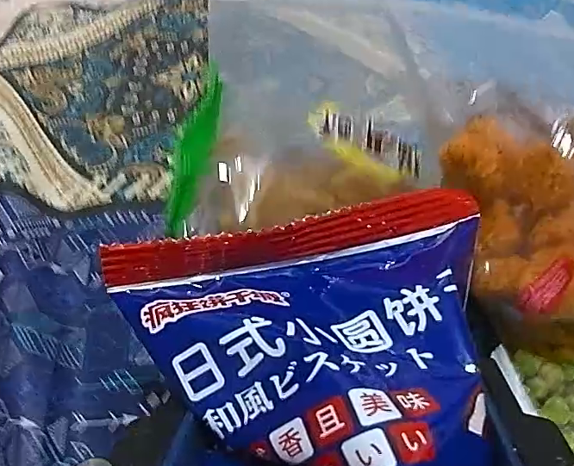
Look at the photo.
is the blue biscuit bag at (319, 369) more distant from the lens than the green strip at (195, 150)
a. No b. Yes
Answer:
a
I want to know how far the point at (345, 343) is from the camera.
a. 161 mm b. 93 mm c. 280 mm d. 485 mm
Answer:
b
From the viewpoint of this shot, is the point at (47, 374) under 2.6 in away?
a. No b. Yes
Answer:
a
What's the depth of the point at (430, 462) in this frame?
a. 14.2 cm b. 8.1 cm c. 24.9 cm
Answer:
b
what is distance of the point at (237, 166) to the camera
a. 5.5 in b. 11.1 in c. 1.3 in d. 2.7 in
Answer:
a
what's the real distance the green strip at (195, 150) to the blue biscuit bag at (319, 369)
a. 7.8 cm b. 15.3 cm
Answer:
a
